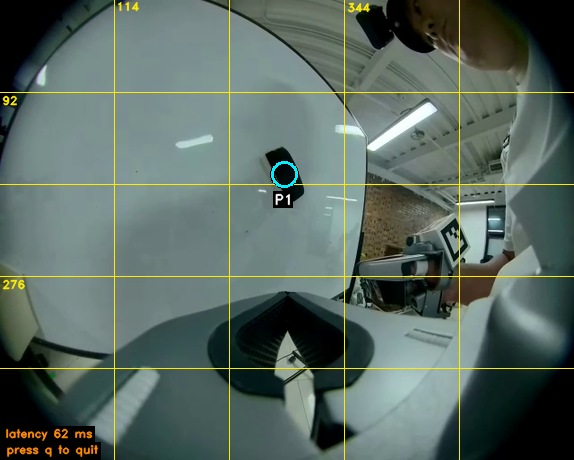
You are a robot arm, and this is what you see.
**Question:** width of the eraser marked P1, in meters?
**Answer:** 0.064 m or so.

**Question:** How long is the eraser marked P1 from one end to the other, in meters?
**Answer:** Looks like 0.117 m.

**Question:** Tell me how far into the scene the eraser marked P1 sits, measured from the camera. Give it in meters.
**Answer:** I'd estimate 0.265 m.

